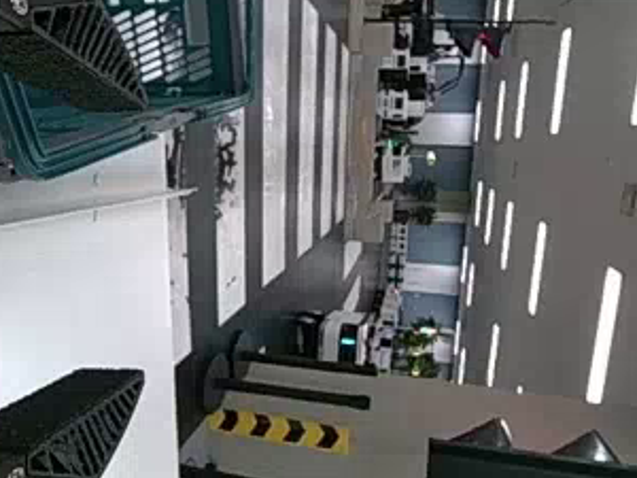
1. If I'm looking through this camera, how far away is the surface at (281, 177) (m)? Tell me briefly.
The depth of the surface at (281, 177) is 3.57 metres.
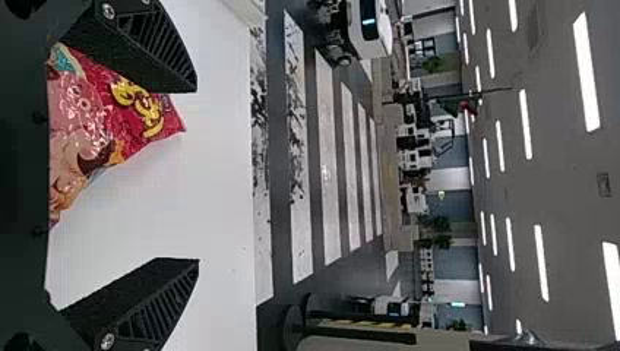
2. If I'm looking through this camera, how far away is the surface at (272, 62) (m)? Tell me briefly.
The depth of the surface at (272, 62) is 2.39 metres.
